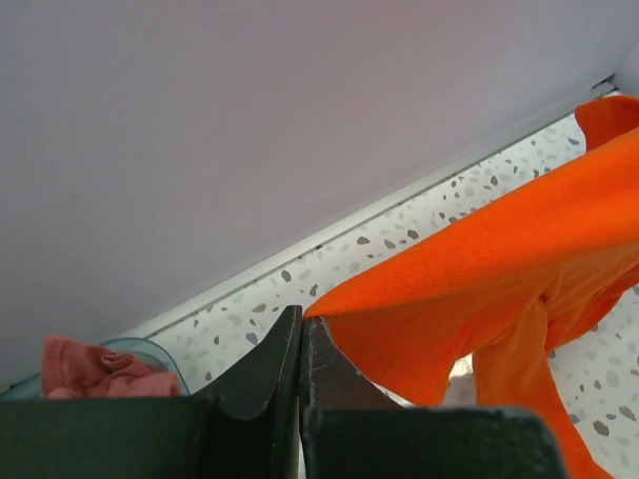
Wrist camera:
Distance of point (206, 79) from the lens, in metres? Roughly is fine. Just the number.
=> 0.35
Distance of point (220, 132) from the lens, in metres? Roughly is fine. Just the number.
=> 0.41
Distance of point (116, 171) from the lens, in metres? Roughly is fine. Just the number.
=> 0.38
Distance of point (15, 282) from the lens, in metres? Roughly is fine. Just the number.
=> 0.41
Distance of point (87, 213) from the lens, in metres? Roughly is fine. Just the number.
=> 0.39
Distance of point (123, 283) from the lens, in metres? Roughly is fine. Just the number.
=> 0.50
